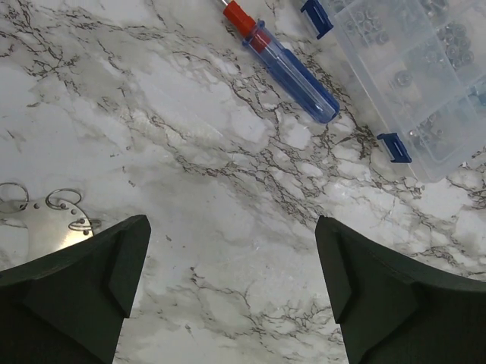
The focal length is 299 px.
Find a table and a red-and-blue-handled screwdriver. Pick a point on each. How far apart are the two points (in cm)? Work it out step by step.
Table: pixel (152, 114), depth ≈ 23.6 cm
Red-and-blue-handled screwdriver: pixel (282, 62), depth ≈ 23.3 cm
Difference in the image plane ≈ 11.0 cm
Depth difference = 23.6 − 23.3 = 0.3 cm
Distance = √(difference in the image plane² + depth difference²) = √(11.0² + 0.3²) = 11.0 cm
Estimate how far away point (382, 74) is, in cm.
22.2
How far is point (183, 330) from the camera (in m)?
0.258
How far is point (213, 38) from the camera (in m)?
0.238
